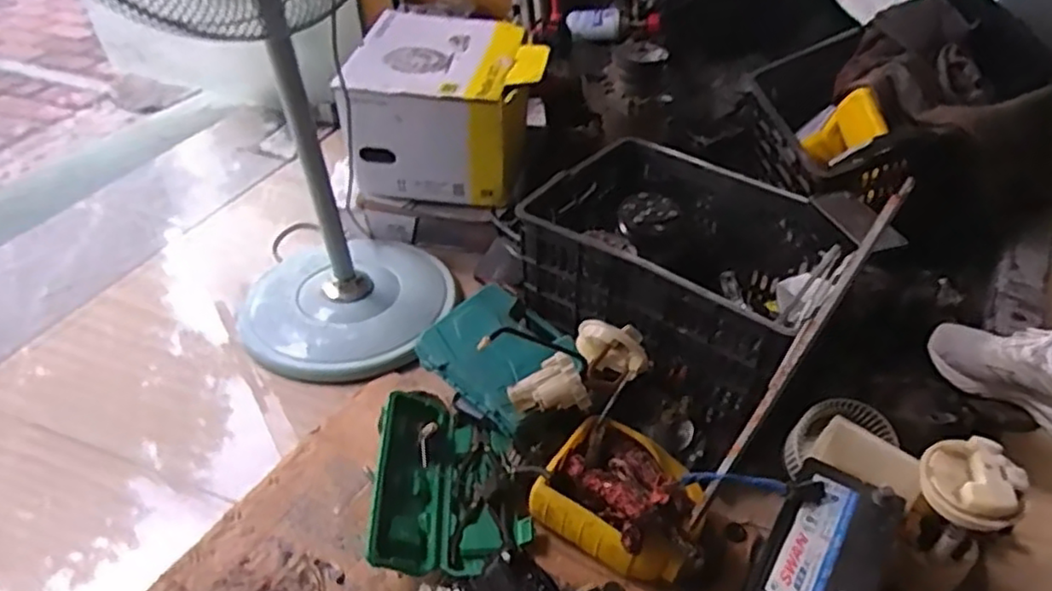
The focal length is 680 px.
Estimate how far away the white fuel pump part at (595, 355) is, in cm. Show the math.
Edges: (516, 410), (637, 331)
Physical size ≈ 21.7 cm
Size in pixels = √((637 − 516)² + (410 − 331)²) = 145 px
Depth = focal length × physical size ÷ size in pixels = 680 × 21.7 ÷ 145 = 101.8 cm
